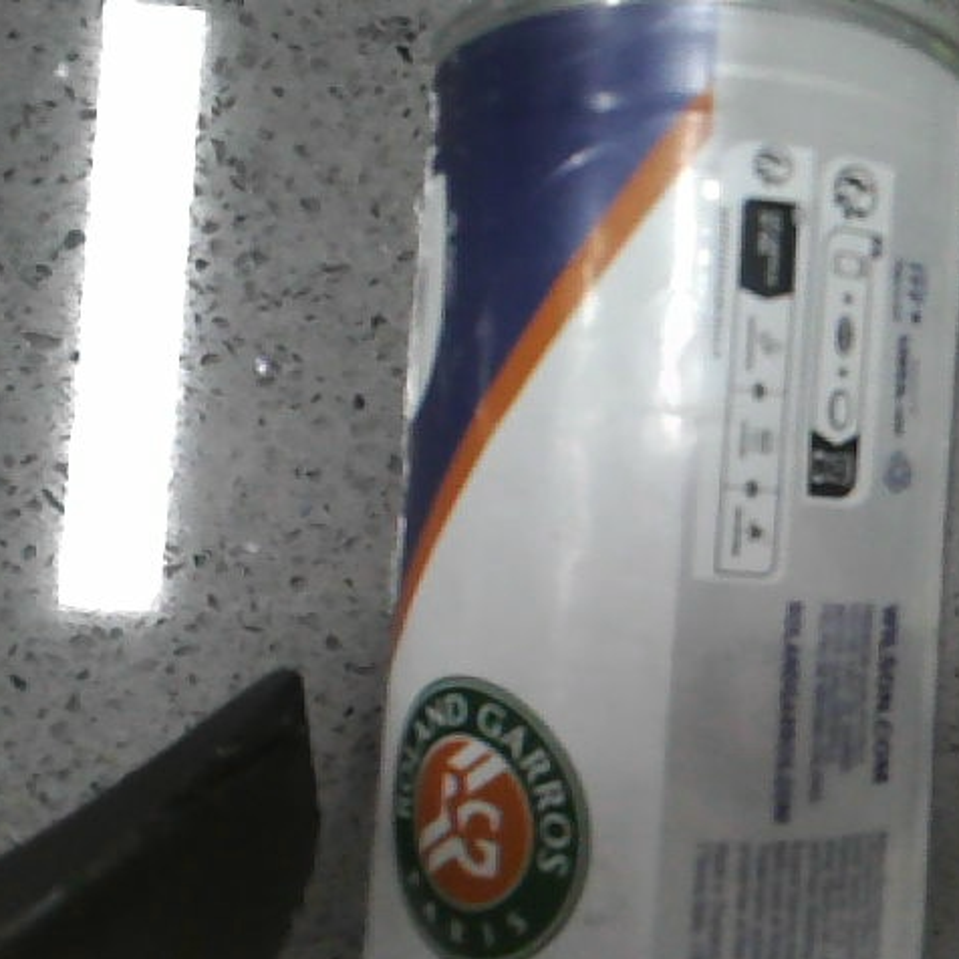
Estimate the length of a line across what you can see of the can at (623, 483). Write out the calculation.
Actual size: about 5.9 cm
Endpoints: (406, 469), (945, 504)
Size in pixels = sqrt((945 - 406)^2 + (504 - 469)^2) = 540 px
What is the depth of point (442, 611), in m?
0.10
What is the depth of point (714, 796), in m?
0.10
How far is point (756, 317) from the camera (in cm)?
9.6
